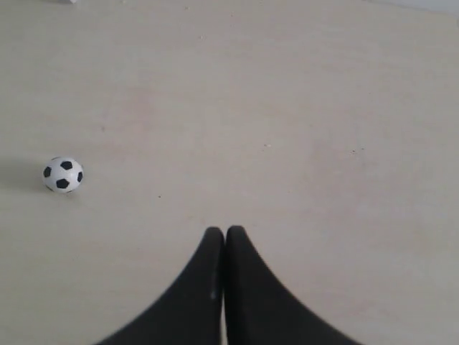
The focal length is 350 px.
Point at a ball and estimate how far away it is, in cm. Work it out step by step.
Pixel: (63, 175)
Edge pixels: (63, 157), (63, 192)
Apparent size = 192 − 157 = 35 px
Physical size ≈ 3.4 cm
Distance from the camera = focal length × physical size ÷ apparent size = 350 × 3.4 ÷ 35 = 34.0 cm
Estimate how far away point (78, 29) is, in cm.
46.2
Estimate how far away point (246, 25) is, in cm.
50.1
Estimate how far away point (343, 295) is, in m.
0.336
